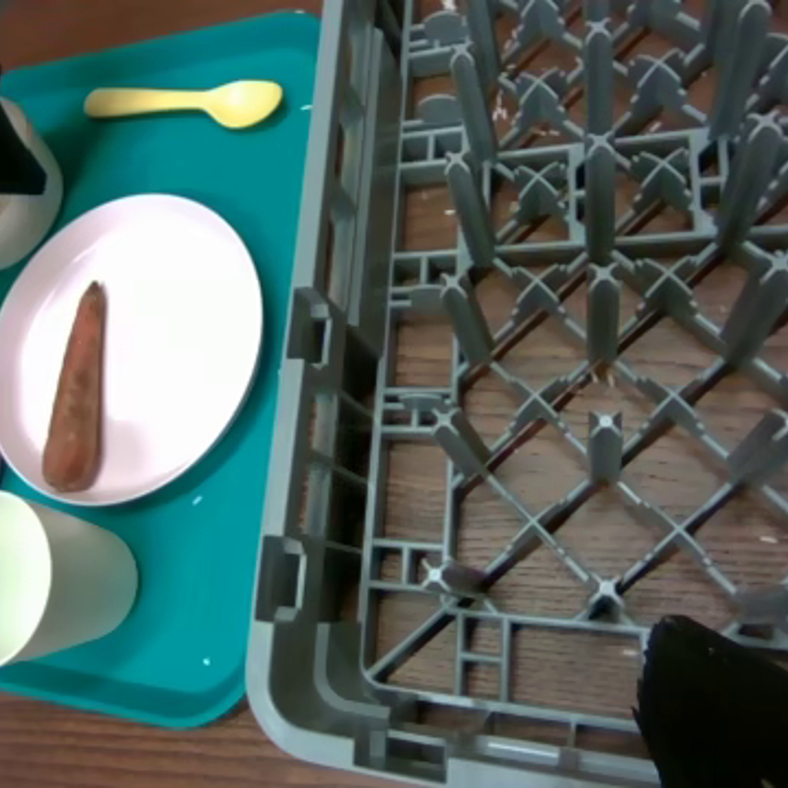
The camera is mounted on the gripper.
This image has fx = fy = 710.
Tell the distance of the fingers tips to the grey dish rack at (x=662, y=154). Answer: approximately 332 mm
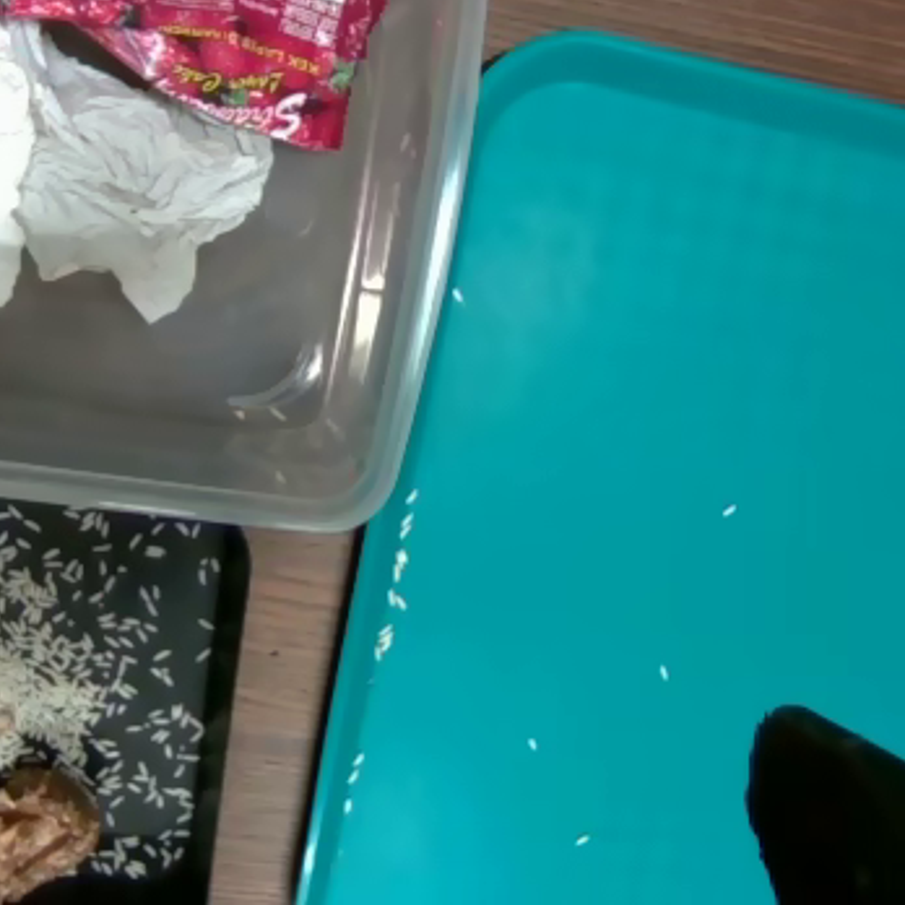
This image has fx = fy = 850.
Tell the distance of the fingers tips to the white tissue at (x=149, y=175). Answer: approximately 234 mm
